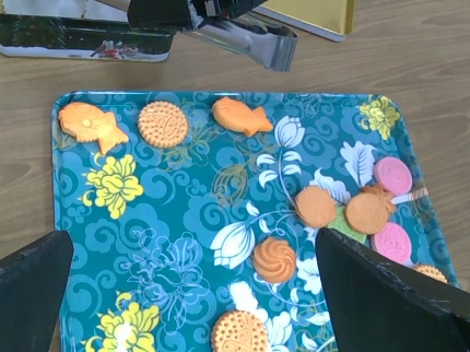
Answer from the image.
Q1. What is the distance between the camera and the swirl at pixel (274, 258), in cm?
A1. Approx. 37.8cm.

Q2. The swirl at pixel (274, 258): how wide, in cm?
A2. Approx. 4.1cm.

